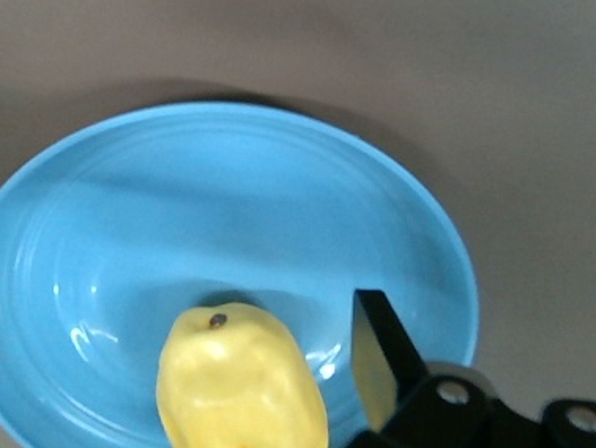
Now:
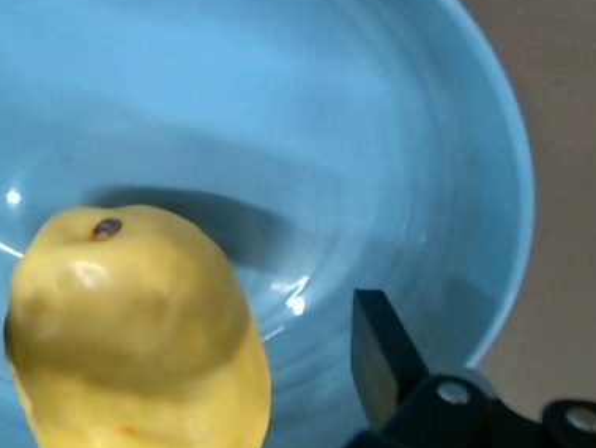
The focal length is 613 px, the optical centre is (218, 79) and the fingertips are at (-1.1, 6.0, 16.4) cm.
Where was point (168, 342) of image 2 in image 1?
[266, 388]
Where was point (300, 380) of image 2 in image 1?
[342, 419]
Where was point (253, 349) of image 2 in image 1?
[314, 390]
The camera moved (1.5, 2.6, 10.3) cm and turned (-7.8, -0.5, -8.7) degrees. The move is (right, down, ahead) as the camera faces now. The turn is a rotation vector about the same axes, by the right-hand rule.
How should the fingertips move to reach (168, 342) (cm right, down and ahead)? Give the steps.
Same point in image 1: (266, 388)
Lens distortion: small
Corrected for the turn = (266, 388) rotated by (7.8, 0.5, 8.7) degrees = (230, 294)
Shift in x = 230 - 168 = 62 px
Pixels from centre = 230 - 218 = 12 px
Depth = (focal length × move right - pixels from centre × move ahead) / shift = (613 × 1.5 - 12 × 10.3) / 62 = (919.5 - 123.6) / 62 = 795.9 / 62 = 12.8 cm
Right of the camera = (x - centre x) × depth / focal length = (168 - 218) × 12.8 / 613 = -1.0 cm
Down from the camera = (y - centre y) × depth / focal length = (342 - 79) × 12.8 / 613 = 5.5 cm
Offset = (right, down, depth) - fingertips = (-1.0, 5.5, 12.8) - (-1.1, 6.0, 16.4) = (0.1, -0.5, -3.6) cm
Between the fingers? maybe
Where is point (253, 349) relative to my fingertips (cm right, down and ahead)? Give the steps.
Same point in image 1: (314, 390)
Lens distortion: small
Corrected for the turn = (314, 390) rotated by (7.8, 0.5, 8.7) degrees = (274, 302)
Shift in y = 302 - 349 = -47 px
Pixels from centre = 302 - 79 = 223 px
Depth = (focal length × move down - pixels from centre × move ahead) / shift = (613 × 2.6 - 223 × 10.3) / (-47) = (1593.8 - 2296.9) / (-47) = -703.1 / (-47) = 15.0 cm
Right of the camera = (x - centre x) × depth / focal length = (253 - 218) × 15.0 / 613 = 0.9 cm
Down from the camera = (y - centre y) × depth / focal length = (349 - 79) × 15.0 / 613 = 6.6 cm
Offset = (right, down, depth) - fingertips = (0.9, 6.6, 15.0) - (-1.1, 6.0, 16.4) = (2.0, 0.6, -1.4) cm
Between the fingers? yes
